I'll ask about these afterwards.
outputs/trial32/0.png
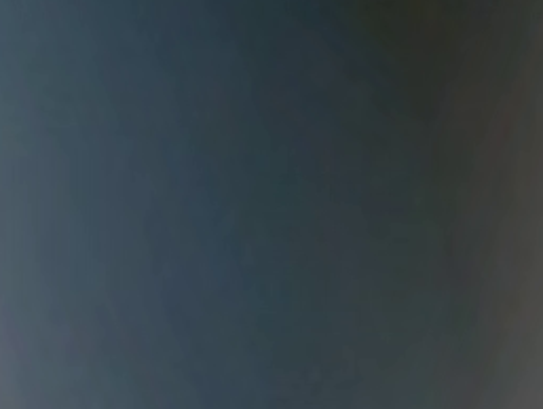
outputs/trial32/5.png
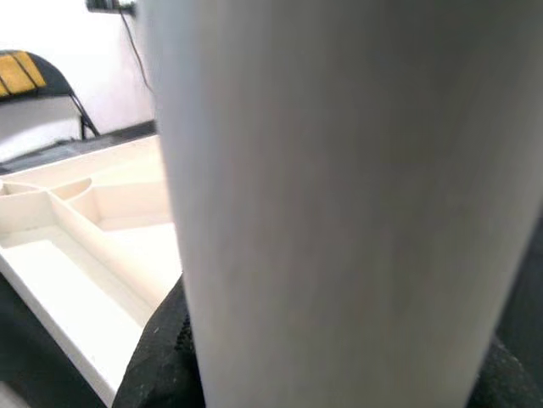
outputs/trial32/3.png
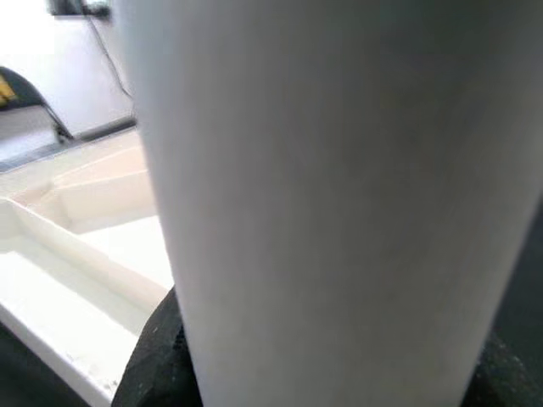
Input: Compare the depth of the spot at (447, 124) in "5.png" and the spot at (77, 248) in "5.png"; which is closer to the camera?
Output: spot at (447, 124) in "5.png"
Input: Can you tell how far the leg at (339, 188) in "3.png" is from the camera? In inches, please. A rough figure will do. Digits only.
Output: 2
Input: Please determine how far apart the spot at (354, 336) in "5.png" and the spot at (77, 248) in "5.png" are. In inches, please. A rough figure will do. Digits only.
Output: 9
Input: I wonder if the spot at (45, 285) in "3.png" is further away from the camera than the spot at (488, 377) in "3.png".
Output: yes
